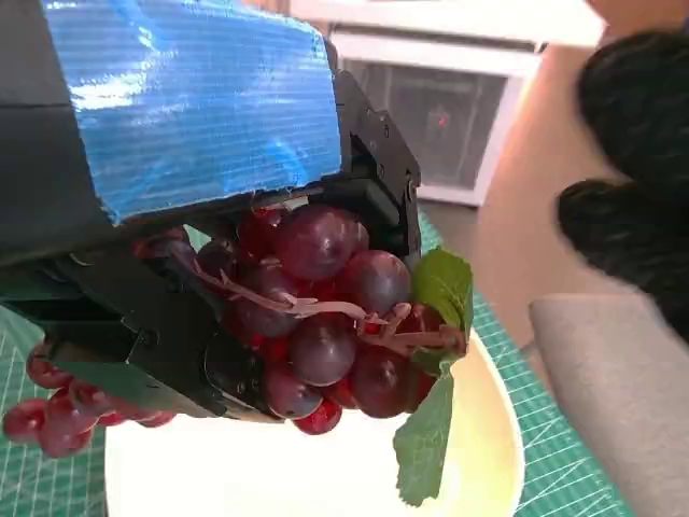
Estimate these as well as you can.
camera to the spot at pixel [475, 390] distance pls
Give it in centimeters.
28.0 cm

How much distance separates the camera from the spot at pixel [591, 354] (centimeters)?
73.7 cm

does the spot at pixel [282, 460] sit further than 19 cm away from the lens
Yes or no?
yes

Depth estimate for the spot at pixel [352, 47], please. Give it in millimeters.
1186 mm

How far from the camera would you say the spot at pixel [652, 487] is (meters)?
0.577 m

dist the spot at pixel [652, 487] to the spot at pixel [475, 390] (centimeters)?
50.4 cm

